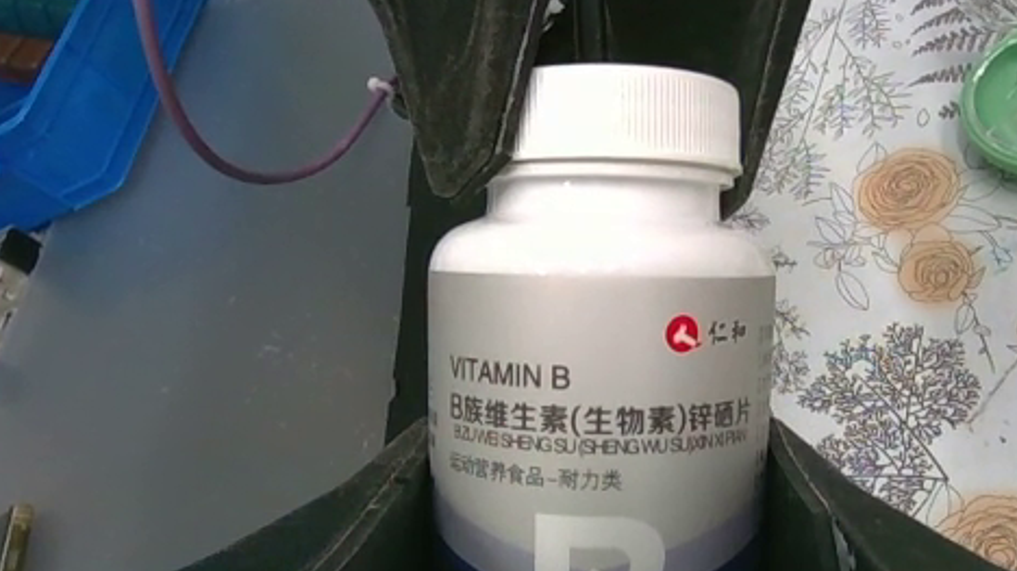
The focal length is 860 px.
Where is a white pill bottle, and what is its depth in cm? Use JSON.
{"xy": [603, 318], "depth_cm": 10.3}
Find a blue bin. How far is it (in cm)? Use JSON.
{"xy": [57, 144], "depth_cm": 62.7}
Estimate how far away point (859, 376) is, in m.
0.302
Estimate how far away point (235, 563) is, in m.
0.084
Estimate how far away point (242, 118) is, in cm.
62.9
